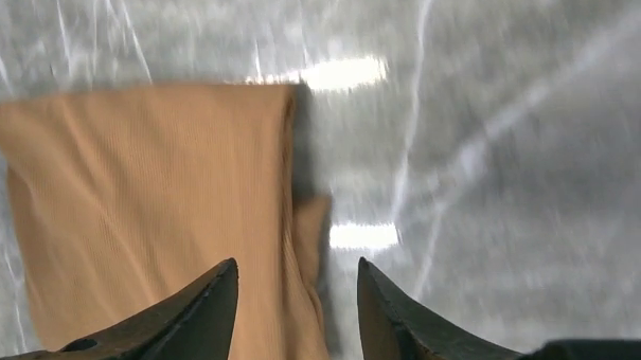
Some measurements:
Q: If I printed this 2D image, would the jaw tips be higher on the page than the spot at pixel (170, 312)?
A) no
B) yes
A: B
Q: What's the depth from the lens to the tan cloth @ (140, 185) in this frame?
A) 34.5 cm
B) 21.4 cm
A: B
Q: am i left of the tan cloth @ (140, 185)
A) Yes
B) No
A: B
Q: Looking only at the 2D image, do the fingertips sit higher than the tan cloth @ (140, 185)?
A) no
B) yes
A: A
